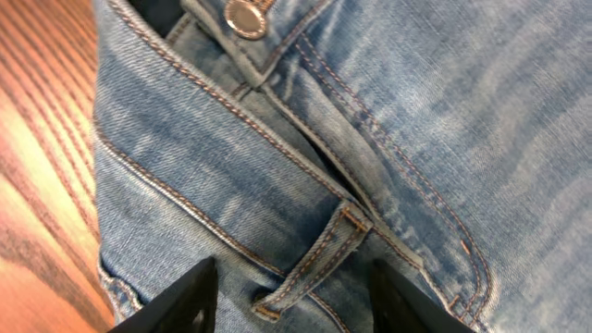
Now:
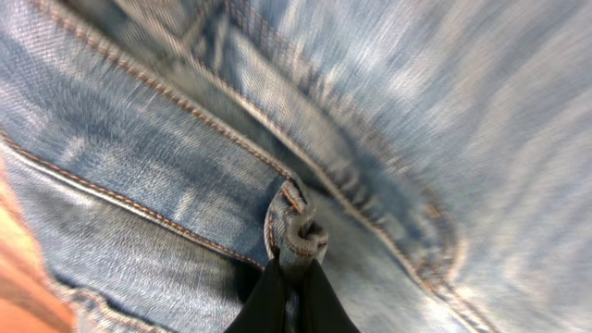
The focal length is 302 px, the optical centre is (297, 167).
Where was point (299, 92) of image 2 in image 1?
[352, 126]
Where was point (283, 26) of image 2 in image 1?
[342, 74]
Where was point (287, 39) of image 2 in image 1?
[344, 84]
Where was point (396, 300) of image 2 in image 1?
out of view
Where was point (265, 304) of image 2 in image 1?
on the gripper
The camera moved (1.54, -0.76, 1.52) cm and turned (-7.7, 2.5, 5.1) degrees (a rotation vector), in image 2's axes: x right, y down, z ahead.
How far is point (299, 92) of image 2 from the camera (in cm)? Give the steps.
Same point in image 1: (352, 126)
Lens distortion: small
Without the rotation = (352, 126) rotated by (7.7, -2.5, -5.1) degrees = (334, 80)
Shift in x = 334 − 299 = 35 px
Pixels from centre = 334 − 297 = 37 px
Depth = (focal length × move right − pixels from centre × move ahead) ÷ shift = (302 × 1.54 − 37 × 1.52) ÷ 35 = (465.08 − 56.24) ÷ 35 = 408.84 ÷ 35 = 11.7 cm
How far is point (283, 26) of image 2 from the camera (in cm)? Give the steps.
Same point in image 1: (342, 74)
Lens distortion: small
Without the rotation = (342, 74) rotated by (7.7, -2.5, -5.1) degrees = (320, 25)
Shift in x = 320 − 283 = 37 px
Pixels from centre = 320 − 297 = 23 px
Depth = (focal length × move right − pixels from centre × move ahead) ÷ shift = (302 × 1.54 − 23 × 1.52) ÷ 37 = (465.08 − 34.96) ÷ 37 = 430.12 ÷ 37 = 11.6 cm
